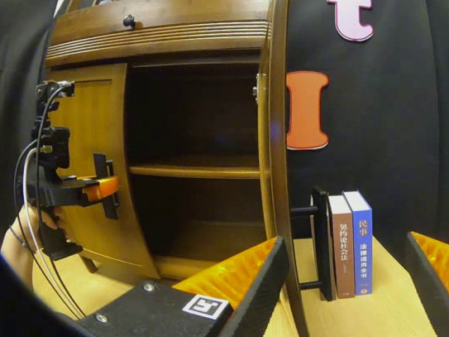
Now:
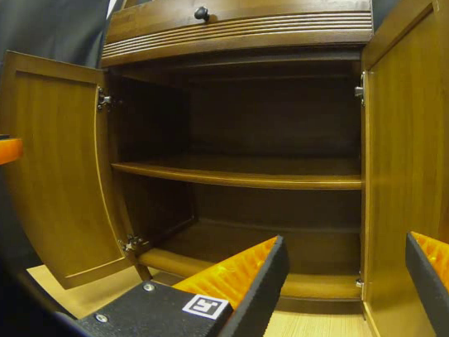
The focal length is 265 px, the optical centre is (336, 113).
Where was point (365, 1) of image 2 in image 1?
[266, 10]
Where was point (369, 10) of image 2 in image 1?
[267, 19]
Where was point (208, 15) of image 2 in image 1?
[135, 22]
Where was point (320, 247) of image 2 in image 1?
[242, 239]
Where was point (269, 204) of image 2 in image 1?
[196, 200]
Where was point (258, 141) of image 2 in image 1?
[182, 139]
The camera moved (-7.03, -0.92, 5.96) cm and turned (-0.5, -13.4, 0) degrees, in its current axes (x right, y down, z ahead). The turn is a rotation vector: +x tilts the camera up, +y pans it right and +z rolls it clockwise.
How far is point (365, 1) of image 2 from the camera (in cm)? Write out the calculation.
In image 1: (266, 10)
Lens distortion: too large to triangulate
Estimated depth ≈ 41.6 cm
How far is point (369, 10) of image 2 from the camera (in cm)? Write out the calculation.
In image 1: (267, 19)
Lens distortion: too large to triangulate
Estimated depth ≈ 41.3 cm
